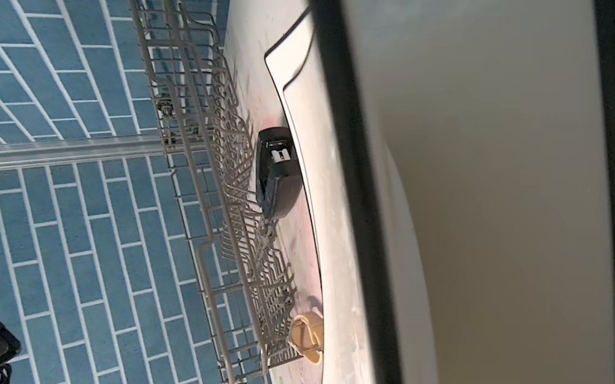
Euclidean distance the point at (180, 201) to the point at (150, 331) (mm) = 247
range to the point at (27, 277) (mm) = 861
depth of the point at (29, 315) (mm) = 848
sensor-to-point at (88, 307) distance (mm) = 867
